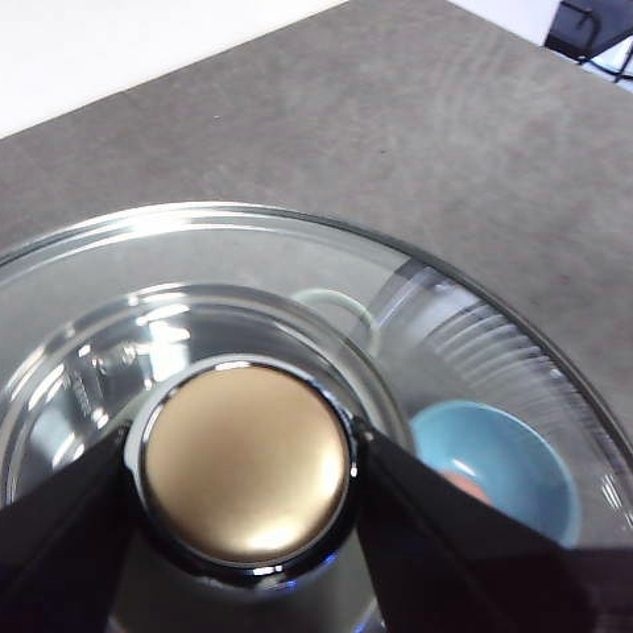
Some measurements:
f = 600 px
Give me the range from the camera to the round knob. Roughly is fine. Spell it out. one hundred four millimetres
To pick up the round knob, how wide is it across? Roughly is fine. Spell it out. thirty-six millimetres
